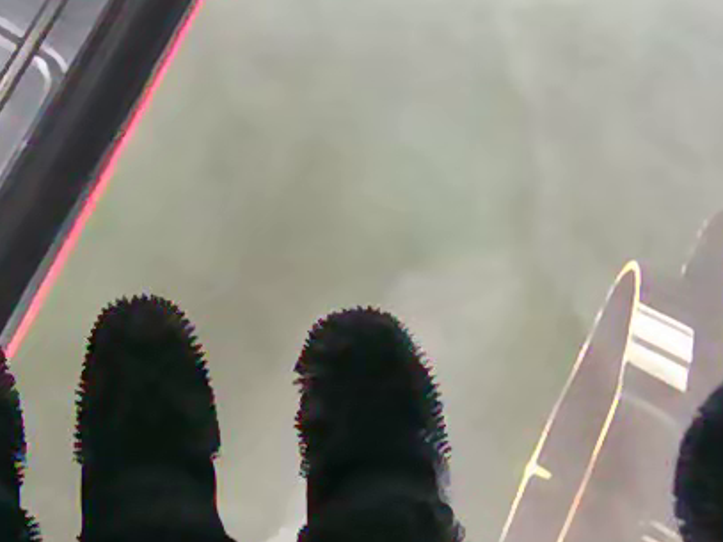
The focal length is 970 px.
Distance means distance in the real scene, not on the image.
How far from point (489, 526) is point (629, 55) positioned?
45.2cm

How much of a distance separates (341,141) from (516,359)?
21.0cm

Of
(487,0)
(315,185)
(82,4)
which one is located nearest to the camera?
(82,4)

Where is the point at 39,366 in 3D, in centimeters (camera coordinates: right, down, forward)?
(-20.8, 6.2, 60.3)

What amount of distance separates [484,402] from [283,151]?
0.236m

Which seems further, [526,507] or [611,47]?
[611,47]

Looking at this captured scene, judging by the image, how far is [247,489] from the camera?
0.634 meters

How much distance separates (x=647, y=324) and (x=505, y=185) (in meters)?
0.153

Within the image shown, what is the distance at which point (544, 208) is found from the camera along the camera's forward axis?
0.820 meters

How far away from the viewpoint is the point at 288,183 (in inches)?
29.04

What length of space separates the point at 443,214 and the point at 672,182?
0.222 metres

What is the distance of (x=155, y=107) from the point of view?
2.360 ft

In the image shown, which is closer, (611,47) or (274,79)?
(274,79)

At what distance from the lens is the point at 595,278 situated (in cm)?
81.3

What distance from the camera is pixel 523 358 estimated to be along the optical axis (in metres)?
0.760

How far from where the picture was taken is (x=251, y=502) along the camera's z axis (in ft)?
2.071

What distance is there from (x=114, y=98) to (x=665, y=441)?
63.4 centimetres

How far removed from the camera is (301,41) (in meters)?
0.788

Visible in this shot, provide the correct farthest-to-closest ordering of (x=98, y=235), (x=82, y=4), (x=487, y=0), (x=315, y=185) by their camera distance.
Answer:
(x=487, y=0) → (x=315, y=185) → (x=98, y=235) → (x=82, y=4)

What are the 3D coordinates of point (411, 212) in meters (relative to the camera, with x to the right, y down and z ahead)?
(0.033, -0.045, 0.769)

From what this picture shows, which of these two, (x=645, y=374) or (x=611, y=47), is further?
(x=611, y=47)

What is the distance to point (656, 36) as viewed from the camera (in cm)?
94.6

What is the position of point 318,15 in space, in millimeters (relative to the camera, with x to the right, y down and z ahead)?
(-38, -208, 802)
